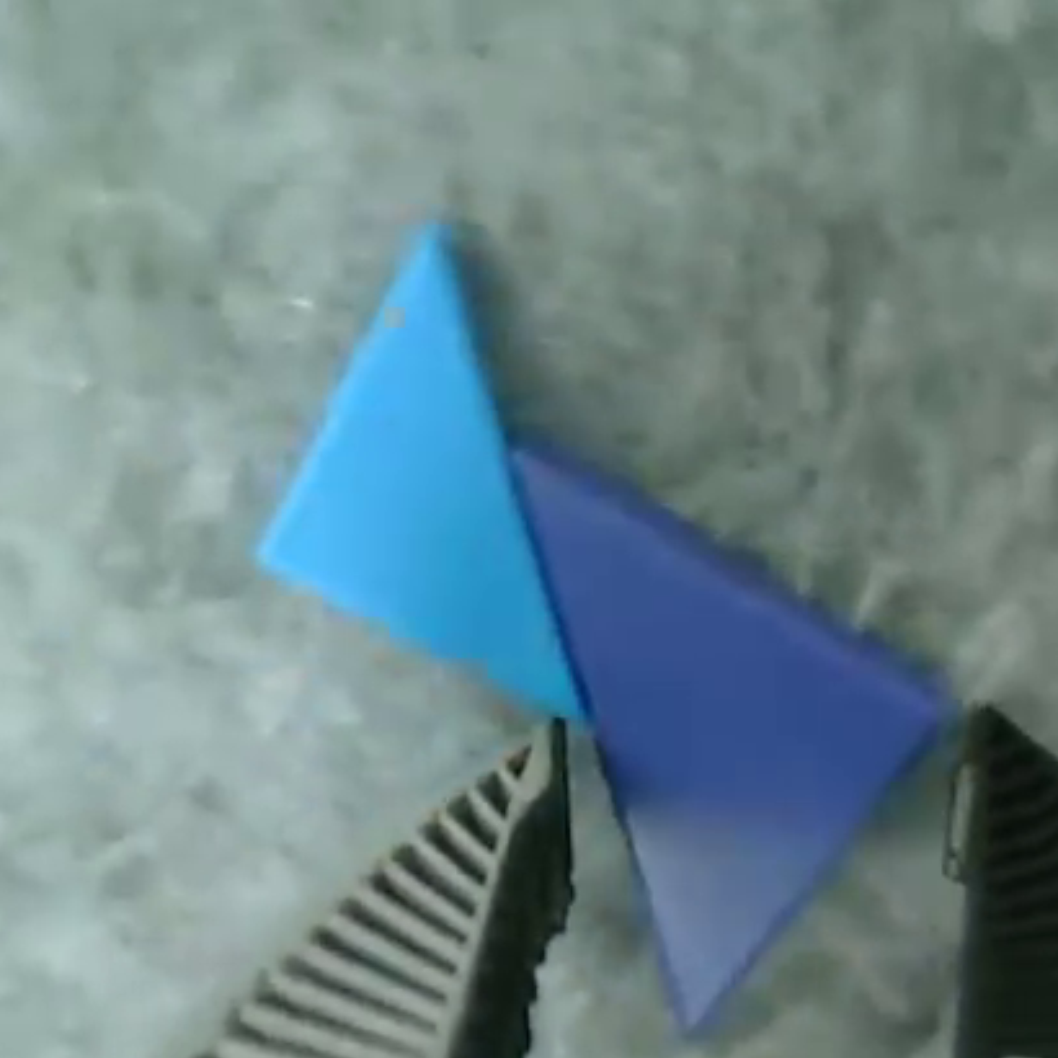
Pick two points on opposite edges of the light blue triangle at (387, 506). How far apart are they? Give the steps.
Physical span ~ 2.4 cm
Edge pixels: (261, 542), (507, 472)
Span in the image = sqrt((507 - 261)**2 + (542 - 472)**2) = 256 px
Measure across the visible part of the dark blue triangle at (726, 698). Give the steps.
Physical span ~ 3.0 cm
Edge pixels: (600, 736), (885, 651)
Span in the image = sqrt((885 - 600)**2 + (736 - 651)**2) = 297 px
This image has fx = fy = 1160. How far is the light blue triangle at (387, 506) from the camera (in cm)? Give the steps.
Distance from the camera = focal length * physical span / span in the image = 1160 * 2.4 / 256 = 10.9 cm
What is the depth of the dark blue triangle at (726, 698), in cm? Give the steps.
Distance from the camera = focal length * physical span / span in the image = 1160 * 3.0 / 297 = 11.7 cm
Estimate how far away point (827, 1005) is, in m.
0.13
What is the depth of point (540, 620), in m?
0.11
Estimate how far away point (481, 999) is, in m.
0.09
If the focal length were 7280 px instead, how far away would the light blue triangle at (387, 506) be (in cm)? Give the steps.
Distance from the camera = focal length * physical span / span in the image = 7280 * 2.4 / 256 = 68.2 cm
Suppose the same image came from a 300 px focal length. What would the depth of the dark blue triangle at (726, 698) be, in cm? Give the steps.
Distance from the camera = focal length * physical span / span in the image = 300 * 3.0 / 297 = 3.0 cm
